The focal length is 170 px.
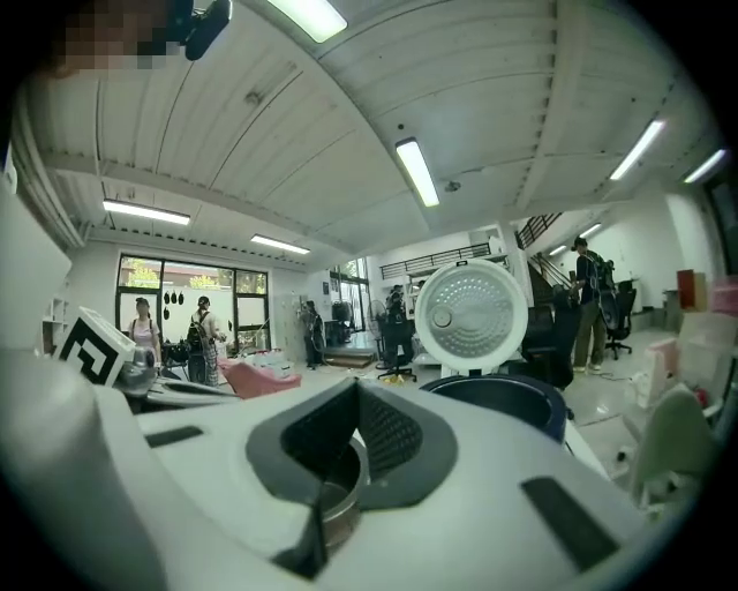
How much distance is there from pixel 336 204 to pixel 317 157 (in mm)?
942

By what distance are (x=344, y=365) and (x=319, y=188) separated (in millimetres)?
3411

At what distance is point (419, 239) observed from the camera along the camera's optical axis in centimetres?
362.2

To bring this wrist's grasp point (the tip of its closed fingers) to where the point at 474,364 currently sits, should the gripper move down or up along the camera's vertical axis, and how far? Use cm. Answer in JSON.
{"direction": "down", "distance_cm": 11.0}

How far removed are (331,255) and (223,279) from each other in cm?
281.6

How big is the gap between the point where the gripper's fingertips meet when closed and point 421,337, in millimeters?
357

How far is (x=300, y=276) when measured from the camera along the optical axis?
16.314 feet

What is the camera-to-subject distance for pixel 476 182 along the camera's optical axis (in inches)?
81.92

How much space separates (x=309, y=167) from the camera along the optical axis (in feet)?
5.690

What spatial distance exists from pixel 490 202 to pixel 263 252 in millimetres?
5047

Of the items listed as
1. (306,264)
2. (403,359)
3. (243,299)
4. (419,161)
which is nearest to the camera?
(419,161)

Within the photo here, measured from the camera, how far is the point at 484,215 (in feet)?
9.416

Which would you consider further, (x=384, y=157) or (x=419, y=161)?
(x=384, y=157)

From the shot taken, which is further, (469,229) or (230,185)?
(469,229)

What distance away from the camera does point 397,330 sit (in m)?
2.563

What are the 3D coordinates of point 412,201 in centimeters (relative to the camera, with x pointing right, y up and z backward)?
(86.1, 150.4, -252.5)

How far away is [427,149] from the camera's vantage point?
1568mm

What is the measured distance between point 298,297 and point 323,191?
3027 millimetres

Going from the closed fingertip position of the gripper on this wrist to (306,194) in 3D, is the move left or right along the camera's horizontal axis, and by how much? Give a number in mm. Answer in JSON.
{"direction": "left", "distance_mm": 730}

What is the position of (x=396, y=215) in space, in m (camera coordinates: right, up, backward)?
(0.689, 1.467, -2.985)

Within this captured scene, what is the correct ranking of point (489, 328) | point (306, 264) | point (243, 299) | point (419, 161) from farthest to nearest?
point (306, 264), point (243, 299), point (419, 161), point (489, 328)

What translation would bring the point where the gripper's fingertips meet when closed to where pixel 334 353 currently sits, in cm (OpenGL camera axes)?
(-59.3, -144.2, -419.5)

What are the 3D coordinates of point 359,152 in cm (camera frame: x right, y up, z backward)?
(0.9, 157.1, -160.8)

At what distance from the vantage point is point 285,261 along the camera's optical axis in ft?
15.230

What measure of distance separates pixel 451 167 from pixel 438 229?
1646 millimetres

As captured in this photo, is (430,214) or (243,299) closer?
(430,214)

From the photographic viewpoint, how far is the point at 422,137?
1418 millimetres
